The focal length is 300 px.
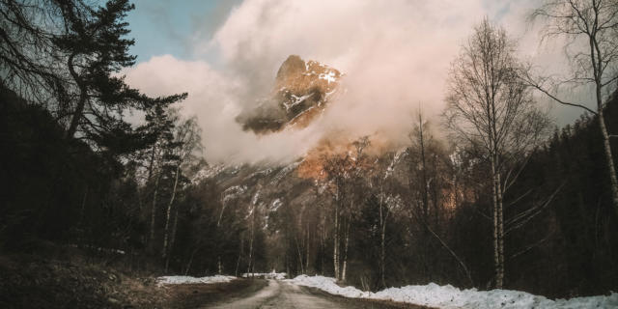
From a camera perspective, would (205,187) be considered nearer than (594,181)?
No

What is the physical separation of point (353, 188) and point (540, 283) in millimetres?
15357

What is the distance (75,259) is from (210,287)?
23.4 ft

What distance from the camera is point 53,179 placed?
6711mm

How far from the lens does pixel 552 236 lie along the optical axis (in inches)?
628

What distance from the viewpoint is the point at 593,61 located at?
8688 millimetres

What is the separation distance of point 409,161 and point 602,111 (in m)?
12.0

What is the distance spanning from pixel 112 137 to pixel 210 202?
33.4 m

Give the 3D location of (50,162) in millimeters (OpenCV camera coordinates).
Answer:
(-5312, 169, 6215)

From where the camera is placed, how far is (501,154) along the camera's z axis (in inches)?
444

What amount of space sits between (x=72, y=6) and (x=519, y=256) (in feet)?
67.7

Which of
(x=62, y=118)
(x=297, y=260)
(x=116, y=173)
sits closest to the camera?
(x=62, y=118)

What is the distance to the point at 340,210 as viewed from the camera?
28234mm

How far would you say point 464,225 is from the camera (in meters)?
18.2

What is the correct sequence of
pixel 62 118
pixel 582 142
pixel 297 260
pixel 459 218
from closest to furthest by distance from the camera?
pixel 62 118, pixel 459 218, pixel 582 142, pixel 297 260

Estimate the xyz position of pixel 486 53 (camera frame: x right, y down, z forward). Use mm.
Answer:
(6991, -3981, 11922)

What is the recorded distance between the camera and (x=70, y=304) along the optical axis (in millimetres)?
5961

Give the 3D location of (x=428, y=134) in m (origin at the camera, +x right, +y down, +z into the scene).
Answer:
(7.66, -1.27, 19.41)

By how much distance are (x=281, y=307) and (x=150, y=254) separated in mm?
18532

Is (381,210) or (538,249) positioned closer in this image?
(538,249)

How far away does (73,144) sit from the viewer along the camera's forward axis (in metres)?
6.72

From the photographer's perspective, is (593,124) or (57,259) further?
(593,124)

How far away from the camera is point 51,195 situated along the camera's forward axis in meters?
7.53
